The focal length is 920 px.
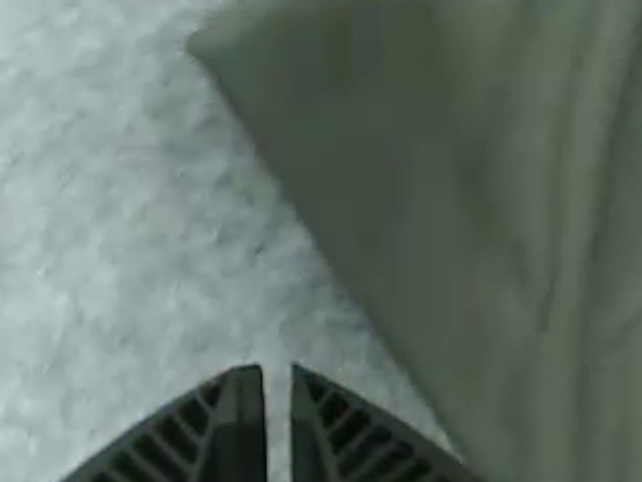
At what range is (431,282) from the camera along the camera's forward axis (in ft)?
0.697

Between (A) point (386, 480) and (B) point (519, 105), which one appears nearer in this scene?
(A) point (386, 480)

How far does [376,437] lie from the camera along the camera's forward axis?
117 mm

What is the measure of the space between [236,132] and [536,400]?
0.093 m

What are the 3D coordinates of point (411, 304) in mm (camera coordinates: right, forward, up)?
(21, 212, -15)

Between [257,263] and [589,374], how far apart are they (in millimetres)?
79

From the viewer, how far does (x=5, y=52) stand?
225mm

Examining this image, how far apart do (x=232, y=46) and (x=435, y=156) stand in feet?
0.177

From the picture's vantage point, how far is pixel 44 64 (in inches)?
8.82

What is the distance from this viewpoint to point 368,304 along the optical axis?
21.3 cm

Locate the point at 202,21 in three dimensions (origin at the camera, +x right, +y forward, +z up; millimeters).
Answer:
(-29, 222, 53)

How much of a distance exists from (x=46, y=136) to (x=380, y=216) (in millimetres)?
83

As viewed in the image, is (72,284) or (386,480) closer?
(386,480)

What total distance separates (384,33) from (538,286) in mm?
68

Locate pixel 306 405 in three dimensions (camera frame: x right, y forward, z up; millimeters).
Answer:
(-2, 126, -22)

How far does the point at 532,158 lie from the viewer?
0.214 m

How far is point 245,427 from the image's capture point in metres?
0.121

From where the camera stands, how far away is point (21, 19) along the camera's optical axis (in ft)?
0.740

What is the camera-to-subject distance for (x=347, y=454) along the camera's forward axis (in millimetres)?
113

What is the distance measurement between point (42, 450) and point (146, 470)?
0.121 m
